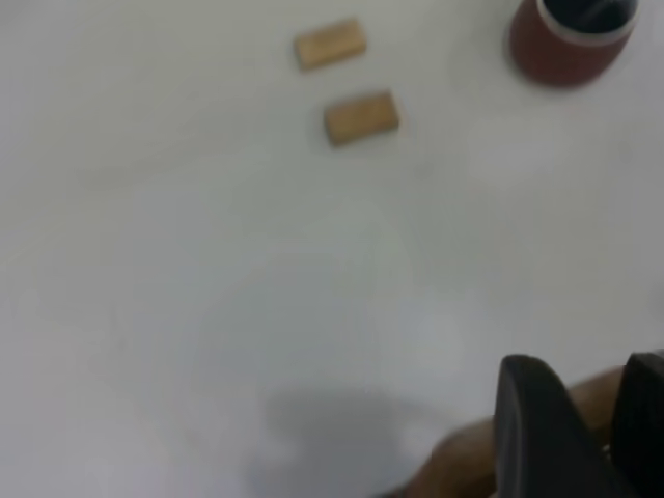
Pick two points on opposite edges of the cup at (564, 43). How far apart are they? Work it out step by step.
Real span: about 9.4 cm
Edges: (508, 43), (625, 43)
Span in the image = 625 - 508 = 117 px
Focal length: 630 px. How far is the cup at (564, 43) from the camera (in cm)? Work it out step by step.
Depth = focal length * real span / span in the image = 630 * 9.4 / 117 = 50.6 cm
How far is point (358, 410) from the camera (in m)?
0.526
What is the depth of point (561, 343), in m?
0.527
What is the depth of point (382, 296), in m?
0.543
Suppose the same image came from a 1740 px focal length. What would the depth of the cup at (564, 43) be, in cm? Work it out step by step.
Depth = focal length * real span / span in the image = 1740 * 9.4 / 117 = 139.8 cm
